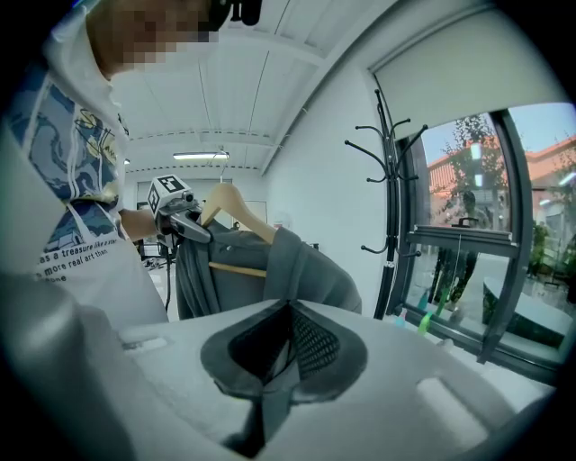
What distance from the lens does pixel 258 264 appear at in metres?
0.210

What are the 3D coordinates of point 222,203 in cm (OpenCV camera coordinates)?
(-10.9, -4.2, 20.8)

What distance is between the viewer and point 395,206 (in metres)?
0.474

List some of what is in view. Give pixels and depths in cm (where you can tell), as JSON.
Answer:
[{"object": "bare rack", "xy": [392, 176], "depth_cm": 46.5}, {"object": "hanger", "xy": [233, 203]}, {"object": "garment", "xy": [269, 269]}]

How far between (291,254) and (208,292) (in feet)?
0.703

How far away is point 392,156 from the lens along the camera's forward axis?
1.508 ft

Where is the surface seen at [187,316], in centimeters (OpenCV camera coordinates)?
(-30.1, 25.8, 30.7)

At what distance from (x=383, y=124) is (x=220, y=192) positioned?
724 millimetres

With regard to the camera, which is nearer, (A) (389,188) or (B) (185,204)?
(B) (185,204)

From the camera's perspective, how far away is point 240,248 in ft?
0.731

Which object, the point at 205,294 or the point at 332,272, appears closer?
the point at 332,272

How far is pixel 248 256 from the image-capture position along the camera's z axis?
21.7 cm

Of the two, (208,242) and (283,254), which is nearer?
(283,254)

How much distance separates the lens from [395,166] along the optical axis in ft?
1.502

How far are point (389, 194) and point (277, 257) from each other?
22.51 inches

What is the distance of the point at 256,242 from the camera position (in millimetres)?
211

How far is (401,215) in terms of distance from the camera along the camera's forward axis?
0.787m
